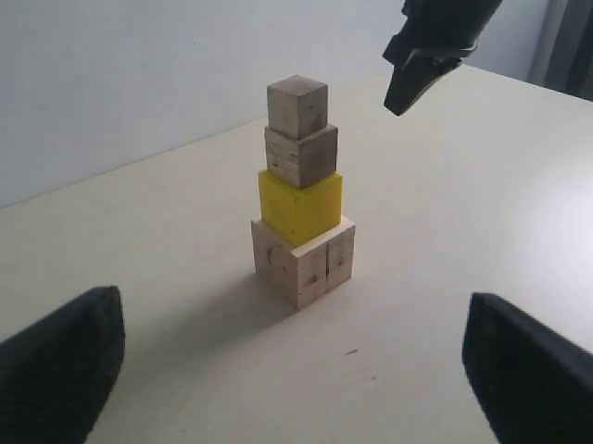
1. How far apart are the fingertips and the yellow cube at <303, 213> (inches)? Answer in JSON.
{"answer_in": 12.1}
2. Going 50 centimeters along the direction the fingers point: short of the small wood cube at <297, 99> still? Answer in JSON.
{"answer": false}
